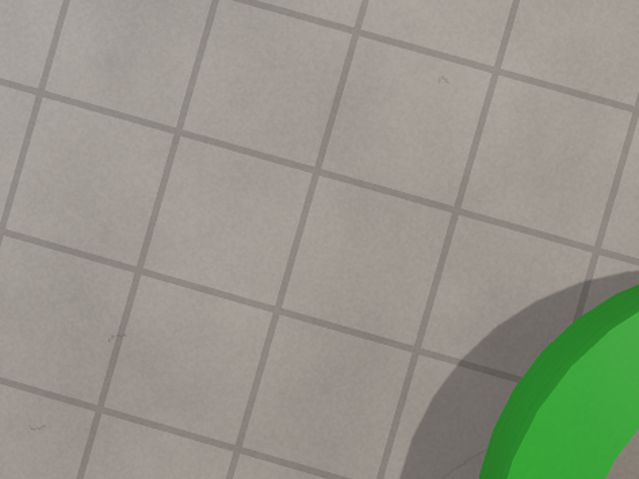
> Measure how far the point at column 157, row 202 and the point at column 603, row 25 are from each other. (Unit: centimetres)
approx. 9.7 centimetres
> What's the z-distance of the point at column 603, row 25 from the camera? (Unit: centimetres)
approx. 15.3 centimetres
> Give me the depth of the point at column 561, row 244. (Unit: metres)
approx. 0.152 metres
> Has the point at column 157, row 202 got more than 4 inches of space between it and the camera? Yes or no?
yes
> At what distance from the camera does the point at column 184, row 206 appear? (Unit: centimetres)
approx. 15.9 centimetres
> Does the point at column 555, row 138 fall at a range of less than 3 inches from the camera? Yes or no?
no
